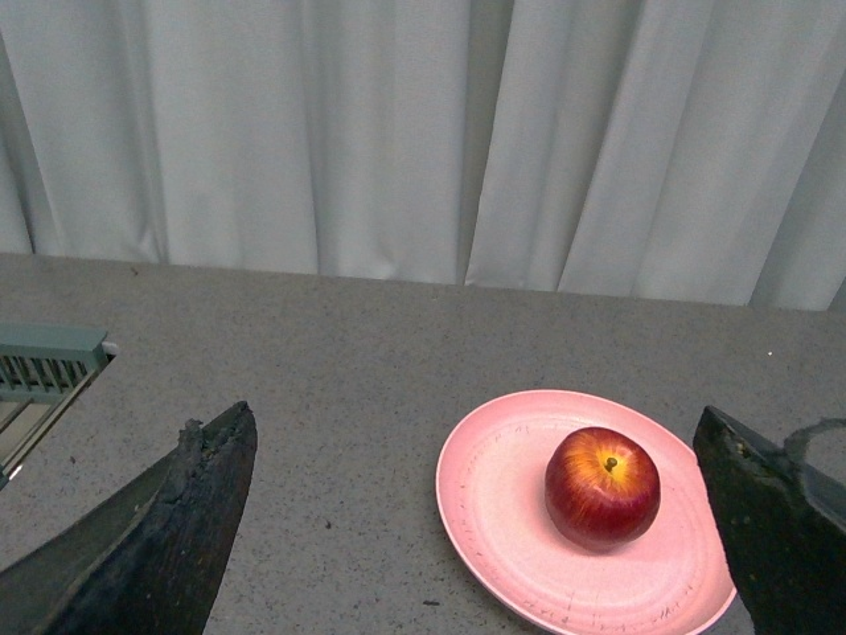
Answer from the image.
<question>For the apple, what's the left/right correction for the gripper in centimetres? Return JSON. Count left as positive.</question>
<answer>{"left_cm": -11.2}</answer>
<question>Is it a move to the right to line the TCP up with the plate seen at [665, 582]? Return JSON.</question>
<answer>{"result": true}</answer>
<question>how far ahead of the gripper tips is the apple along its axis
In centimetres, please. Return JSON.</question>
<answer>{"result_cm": 17.7}</answer>
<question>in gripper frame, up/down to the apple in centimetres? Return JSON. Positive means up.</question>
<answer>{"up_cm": -20.5}</answer>
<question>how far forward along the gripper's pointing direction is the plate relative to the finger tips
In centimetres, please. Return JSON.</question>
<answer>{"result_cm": 14.9}</answer>
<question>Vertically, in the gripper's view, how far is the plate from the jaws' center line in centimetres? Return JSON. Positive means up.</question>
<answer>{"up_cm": -27.4}</answer>
